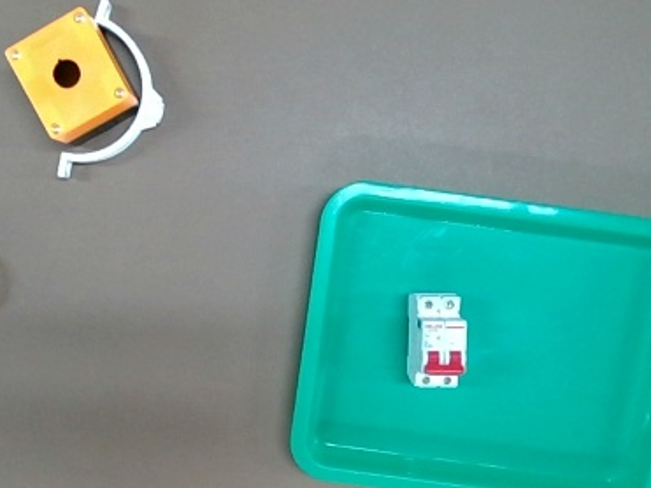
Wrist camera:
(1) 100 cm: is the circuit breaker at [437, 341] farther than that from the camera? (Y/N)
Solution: N
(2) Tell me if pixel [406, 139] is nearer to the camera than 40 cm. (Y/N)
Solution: N
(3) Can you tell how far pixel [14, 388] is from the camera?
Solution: 59.4 cm
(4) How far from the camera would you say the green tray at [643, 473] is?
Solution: 60.9 cm
